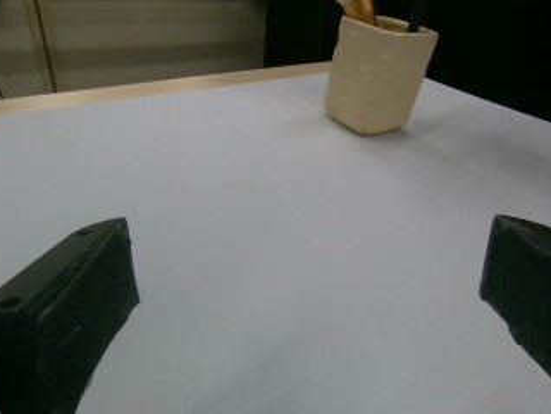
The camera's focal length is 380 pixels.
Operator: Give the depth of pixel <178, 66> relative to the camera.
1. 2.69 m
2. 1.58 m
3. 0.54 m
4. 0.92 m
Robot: 2
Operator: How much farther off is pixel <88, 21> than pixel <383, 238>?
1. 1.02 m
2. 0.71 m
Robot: 1
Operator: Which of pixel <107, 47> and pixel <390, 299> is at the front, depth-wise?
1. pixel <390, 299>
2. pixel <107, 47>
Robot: 1
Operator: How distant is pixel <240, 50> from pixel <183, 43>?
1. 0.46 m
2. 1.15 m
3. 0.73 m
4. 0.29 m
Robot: 4
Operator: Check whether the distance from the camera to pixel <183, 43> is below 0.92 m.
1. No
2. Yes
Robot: 1
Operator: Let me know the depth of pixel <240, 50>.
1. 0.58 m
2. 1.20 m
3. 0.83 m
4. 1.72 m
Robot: 4
